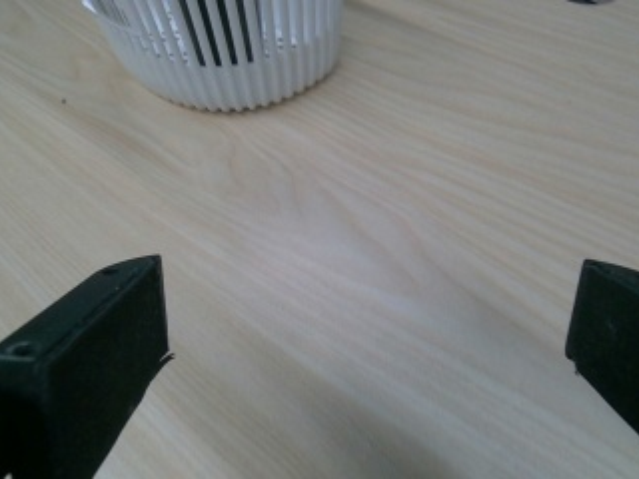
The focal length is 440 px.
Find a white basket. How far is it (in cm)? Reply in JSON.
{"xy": [224, 54], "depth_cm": 20.5}
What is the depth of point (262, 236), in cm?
19.4
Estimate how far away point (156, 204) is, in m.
0.206
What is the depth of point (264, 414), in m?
0.153
